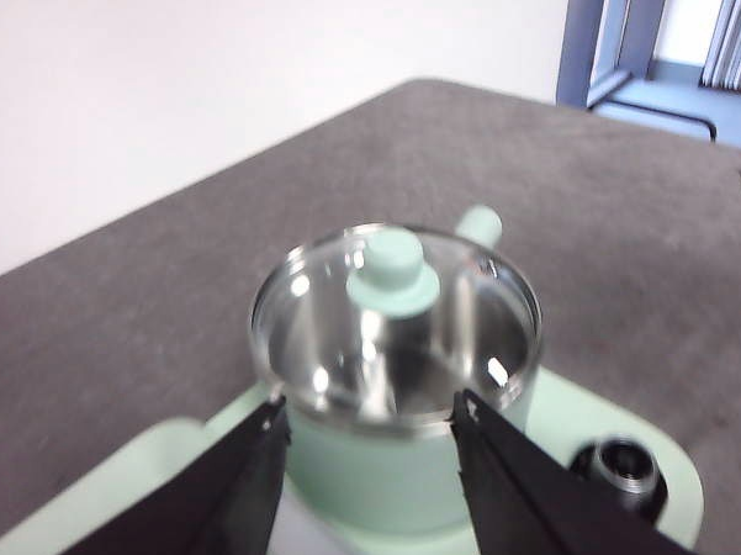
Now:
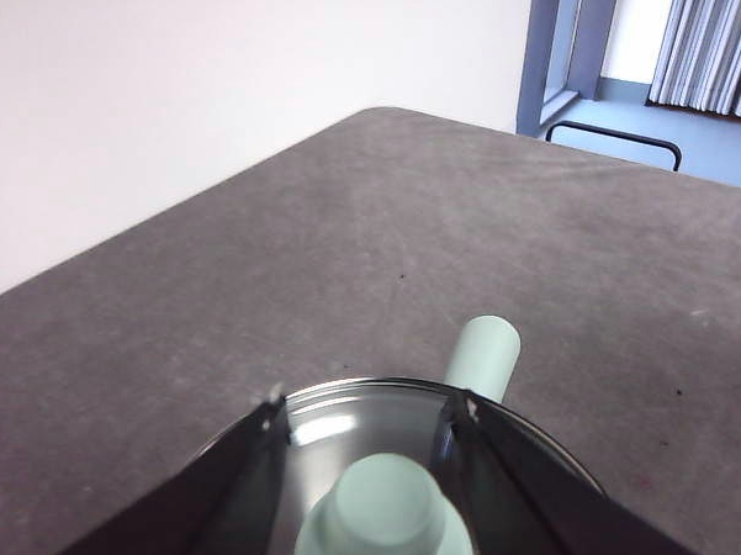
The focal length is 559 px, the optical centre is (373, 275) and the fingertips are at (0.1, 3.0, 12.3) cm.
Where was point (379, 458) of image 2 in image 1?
[393, 235]
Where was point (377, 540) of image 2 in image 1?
[390, 261]
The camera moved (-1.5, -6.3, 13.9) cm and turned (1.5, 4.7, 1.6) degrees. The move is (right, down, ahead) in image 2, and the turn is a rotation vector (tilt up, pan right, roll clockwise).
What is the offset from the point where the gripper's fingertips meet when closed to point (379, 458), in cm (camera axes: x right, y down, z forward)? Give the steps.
In image 1: (393, 235)
Lens distortion: small
Without the rotation = (393, 235) rotated by (-1.5, -4.7, -1.6) degrees = (346, 250)
Parallax in y = 250 − 458 = -208 px
Pixels from centre = 250 − 275 = -25 px
Depth = (focal length × move down − pixels from centre × move ahead) / parallax = (559 × (-6.3) − (-25) × 13.9) / (-208) = (-3521.7 − (-347.5)) / (-208) = -3174.2 / (-208) = 15.3 cm
Right of the camera = (x − centre x) × depth / focal length = (379 − 373) × 15.3 / 559 = 0.2 cm
Down from the camera = (y − centre y) × depth / focal length = (458 − 275) × 15.3 / 559 = 5.0 cm
From the fingertips = (right, down, depth) − fingertips = (0.2, 5.0, 15.3) − (0.1, 3.0, 12.3) = (0.1, 2.0, 3.0) cm
Between the fingers? no
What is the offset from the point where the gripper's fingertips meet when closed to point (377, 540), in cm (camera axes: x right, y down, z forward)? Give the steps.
In image 1: (390, 261)
Lens distortion: small
Without the rotation = (390, 261) rotated by (-1.5, -4.7, -1.6) degrees = (344, 276)
Parallax in y = 276 − 540 = -264 px
Pixels from centre = 276 − 275 = 1 px
Depth = (focal length × move down − pixels from centre × move ahead) / parallax = (559 × (-6.3) − 1 × 13.9) / (-264) = (-3521.7 − 13.9) / (-264) = -3535.6 / (-264) = 13.4 cm
Right of the camera = (x − centre x) × depth / focal length = (377 − 373) × 13.4 / 559 = 0.1 cm
Down from the camera = (y − centre y) × depth / focal length = (540 − 275) × 13.4 / 559 = 6.4 cm
From the fingertips = (right, down, depth) − fingertips = (0.1, 6.4, 13.4) − (0.1, 3.0, 12.3) = (0.0, 3.4, 1.1) cm
Between the fingers? no
